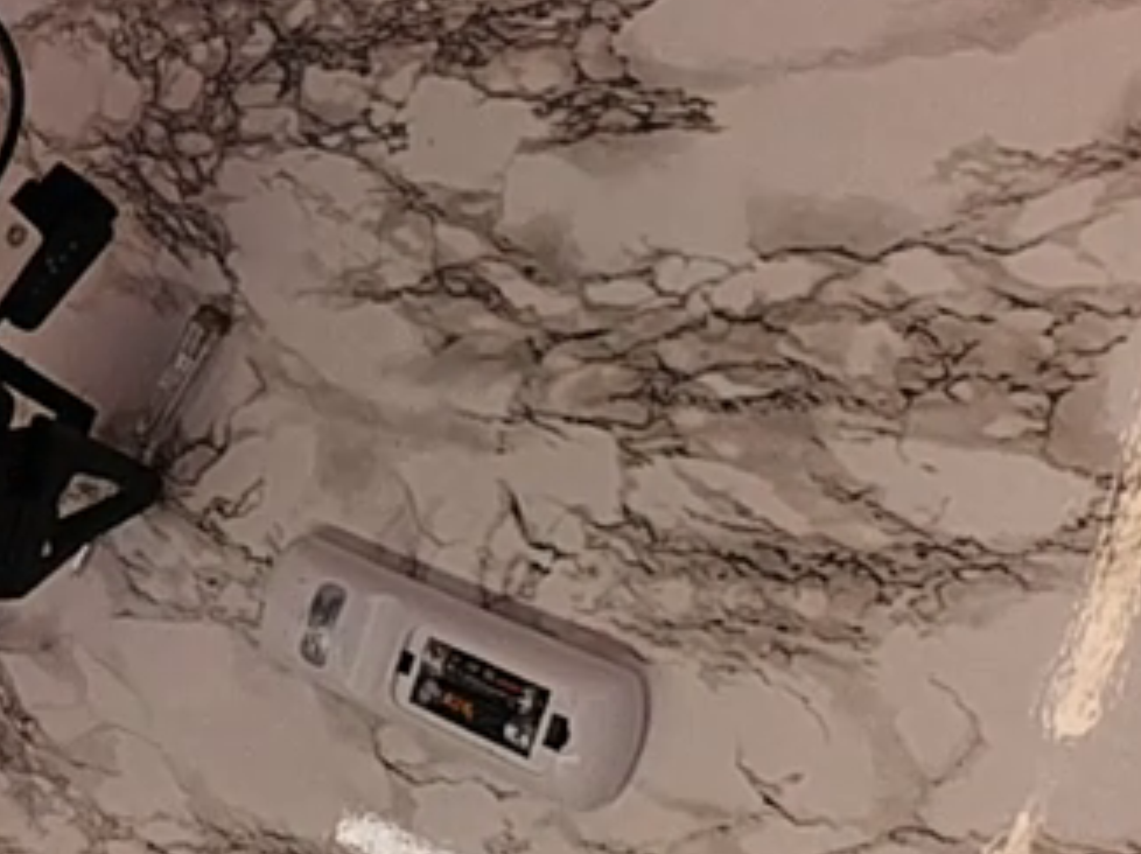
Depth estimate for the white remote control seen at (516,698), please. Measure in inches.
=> Approximately 14 in
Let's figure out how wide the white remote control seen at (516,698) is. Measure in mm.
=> Approximately 41 mm
